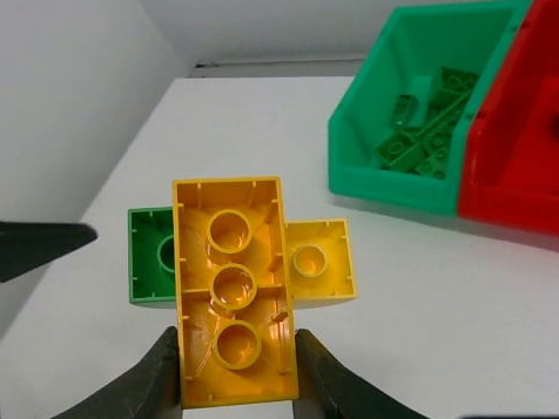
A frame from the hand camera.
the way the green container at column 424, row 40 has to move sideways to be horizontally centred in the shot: left.
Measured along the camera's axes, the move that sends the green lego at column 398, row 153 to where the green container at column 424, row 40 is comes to 1.4 inches to the right, 4.5 inches up and 1.1 inches forward.
